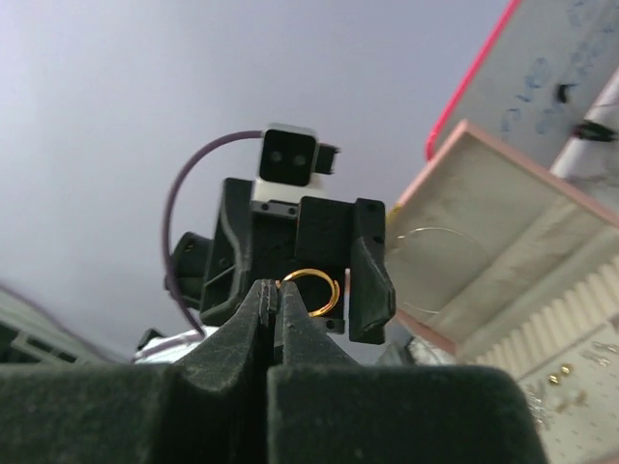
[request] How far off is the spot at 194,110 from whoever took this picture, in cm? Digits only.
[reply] 72.1
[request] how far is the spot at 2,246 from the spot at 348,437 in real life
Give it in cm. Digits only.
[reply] 96.3
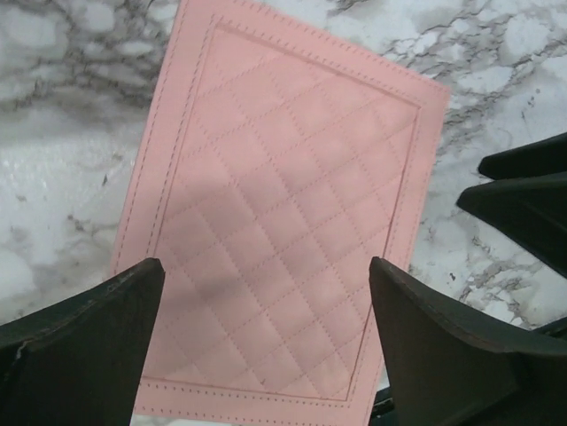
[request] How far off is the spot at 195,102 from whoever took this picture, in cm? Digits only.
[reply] 20.0
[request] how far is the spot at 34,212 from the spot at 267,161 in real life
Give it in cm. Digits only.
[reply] 17.6
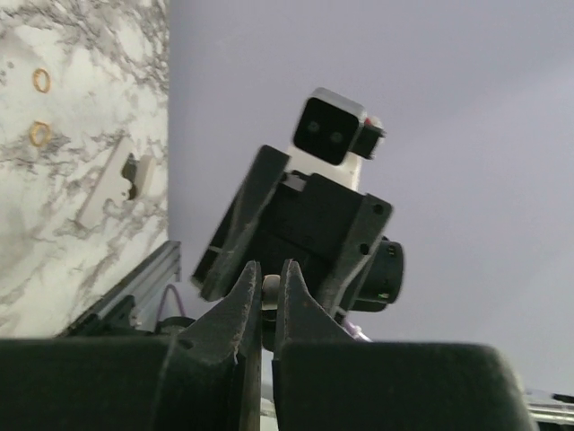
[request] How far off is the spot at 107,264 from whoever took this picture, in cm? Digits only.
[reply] 52.1
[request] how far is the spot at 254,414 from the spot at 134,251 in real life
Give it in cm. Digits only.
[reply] 59.0
